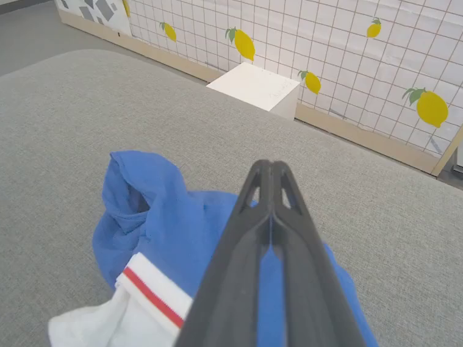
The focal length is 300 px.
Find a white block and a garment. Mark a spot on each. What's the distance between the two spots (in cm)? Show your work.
White block: pixel (252, 84), depth: about 86.2 cm
Garment: pixel (163, 221), depth: about 19.6 cm
Difference in the image plane: about 21.8 cm
Depth difference = 86.2 - 19.6 = 66.6 cm
Distance = sqrt(difference in the image plane^2 + depth difference^2) = sqrt(21.8^2 + 66.6^2) = 70.1 cm
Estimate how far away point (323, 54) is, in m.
0.800
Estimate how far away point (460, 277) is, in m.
0.255
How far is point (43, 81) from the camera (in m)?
0.453
